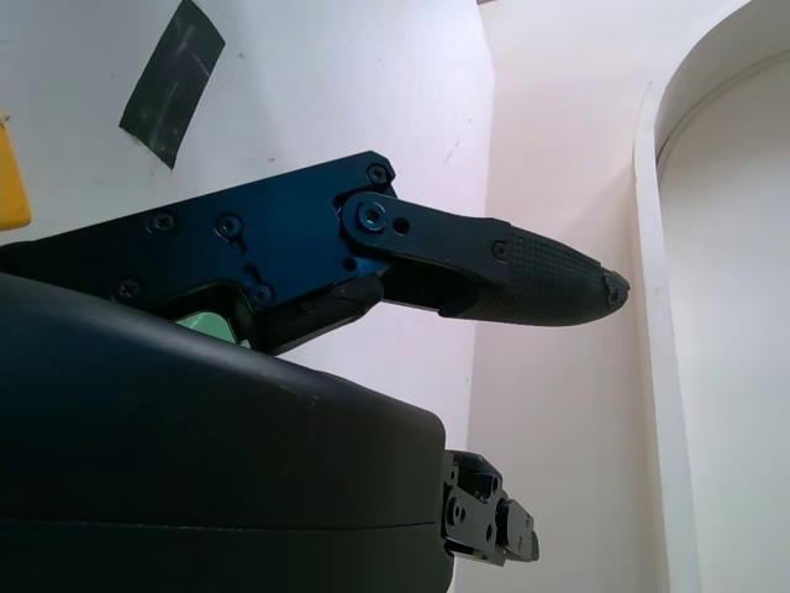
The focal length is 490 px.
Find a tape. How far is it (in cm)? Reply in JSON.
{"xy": [172, 80], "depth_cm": 22.4}
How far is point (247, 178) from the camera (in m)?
0.271
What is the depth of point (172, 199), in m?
0.222
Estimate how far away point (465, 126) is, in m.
0.734
